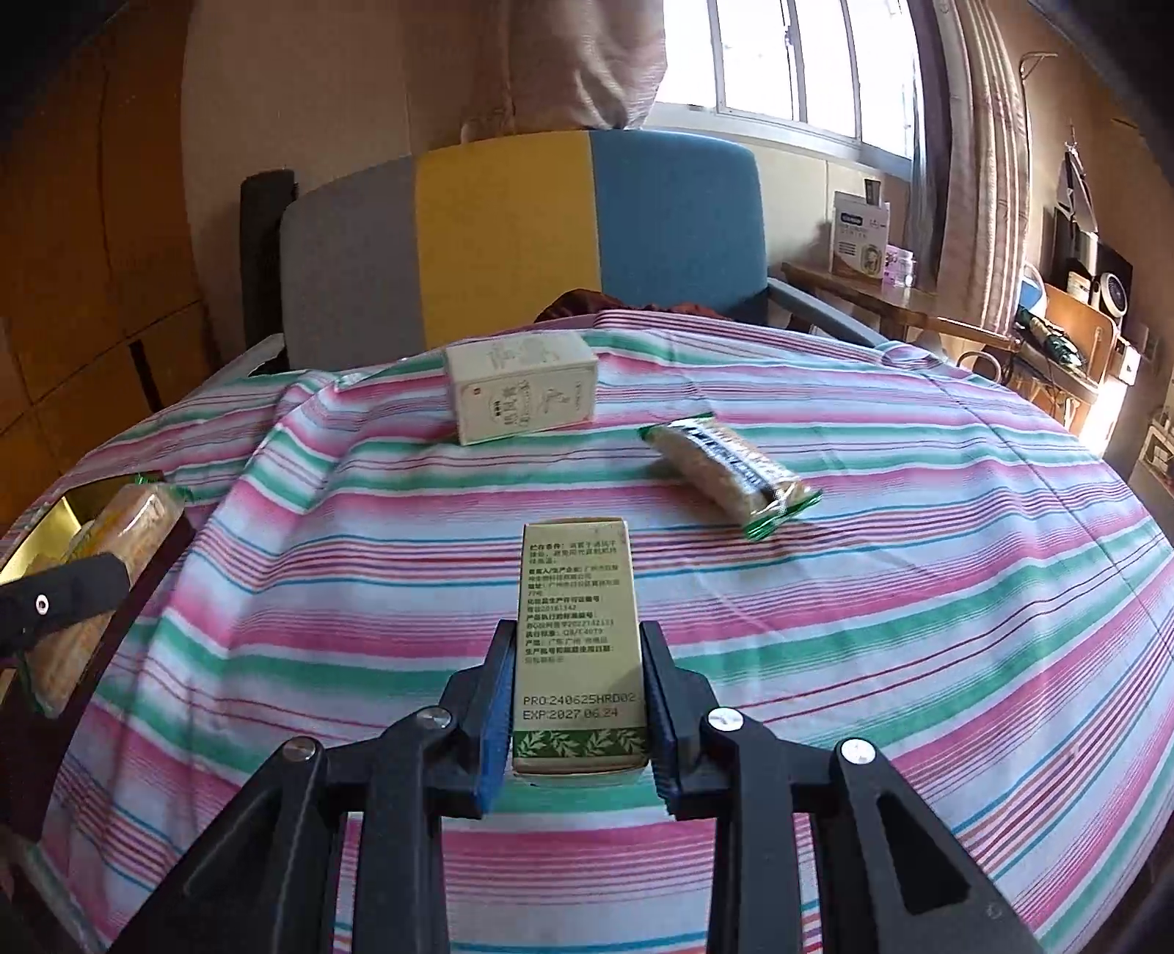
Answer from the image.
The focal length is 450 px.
Prompt: So which one is bigger in real life, the small green-and-tan carton at 578,632 or the white carton at 522,397?
A) the white carton B) the small green-and-tan carton
Response: A

Prompt: State whether the wrapped snack bar lies to the right or left of the white carton at 522,397 as seen in the image.
A) left B) right
Response: B

Prompt: If the gripper picked up the small green-and-tan carton at 578,632, would it bring it closer to the camera or farther from the camera to place it at the wrapped snack bar?
A) closer B) farther
Response: B

